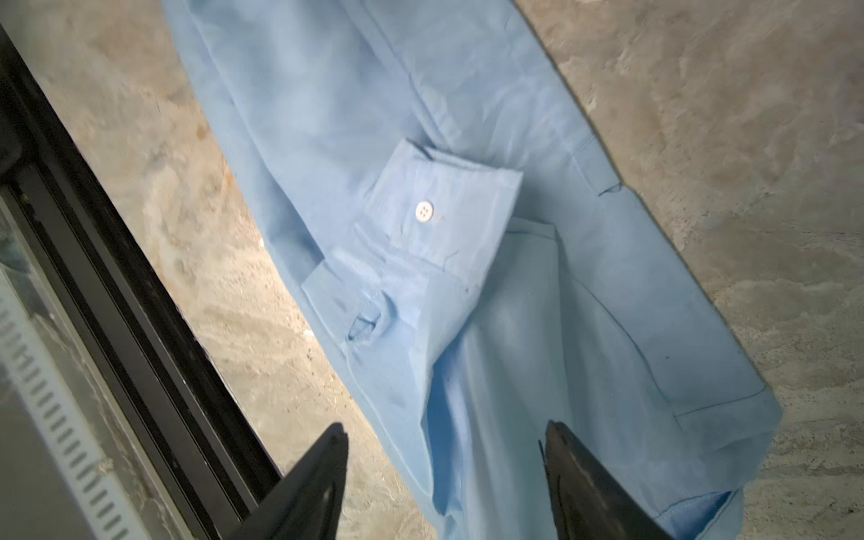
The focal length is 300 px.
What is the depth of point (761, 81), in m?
0.214
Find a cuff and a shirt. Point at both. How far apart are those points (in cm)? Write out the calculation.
Cuff: at (444, 206), depth: about 16.9 cm
Shirt: at (327, 93), depth: about 21.8 cm
Difference across the image: about 11.9 cm
Depth difference = 21.8 - 16.9 = 4.9 cm
Distance = sqrt(difference across the image^2 + depth difference^2) = sqrt(11.9^2 + 4.9^2) = 12.9 cm
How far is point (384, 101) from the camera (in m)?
0.214
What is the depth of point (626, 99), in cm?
22.2
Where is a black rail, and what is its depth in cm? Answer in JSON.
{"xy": [117, 280], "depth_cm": 24.9}
